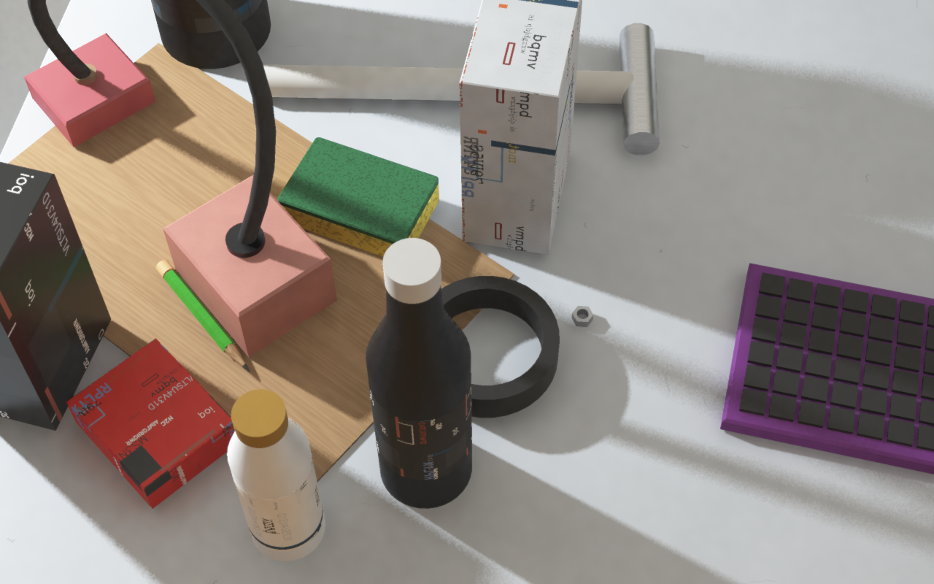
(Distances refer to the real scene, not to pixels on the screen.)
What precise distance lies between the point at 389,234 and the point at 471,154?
9.4cm

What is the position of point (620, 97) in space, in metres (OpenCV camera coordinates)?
(0.116, -0.147, 1.097)

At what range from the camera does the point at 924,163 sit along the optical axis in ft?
3.539

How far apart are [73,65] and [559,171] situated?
371 millimetres

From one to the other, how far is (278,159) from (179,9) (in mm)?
134

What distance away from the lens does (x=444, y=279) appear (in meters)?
1.021

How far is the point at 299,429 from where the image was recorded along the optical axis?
2.730 ft

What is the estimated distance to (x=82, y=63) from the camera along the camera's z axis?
3.539 feet

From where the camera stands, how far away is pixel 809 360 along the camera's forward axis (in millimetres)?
964

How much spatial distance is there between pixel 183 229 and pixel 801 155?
457mm

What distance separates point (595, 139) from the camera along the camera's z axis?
1.094m

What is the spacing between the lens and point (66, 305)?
0.927 meters

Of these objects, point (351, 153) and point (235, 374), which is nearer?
point (235, 374)

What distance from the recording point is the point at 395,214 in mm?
1020

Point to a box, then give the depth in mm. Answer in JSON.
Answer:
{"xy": [517, 120], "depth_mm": 918}

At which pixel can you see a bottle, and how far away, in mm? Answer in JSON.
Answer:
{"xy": [419, 383], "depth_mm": 803}

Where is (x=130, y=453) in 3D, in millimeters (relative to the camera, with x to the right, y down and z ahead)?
(-212, 102, 914)

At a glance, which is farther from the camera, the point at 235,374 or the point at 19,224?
the point at 235,374

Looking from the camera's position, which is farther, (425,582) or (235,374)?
(235,374)
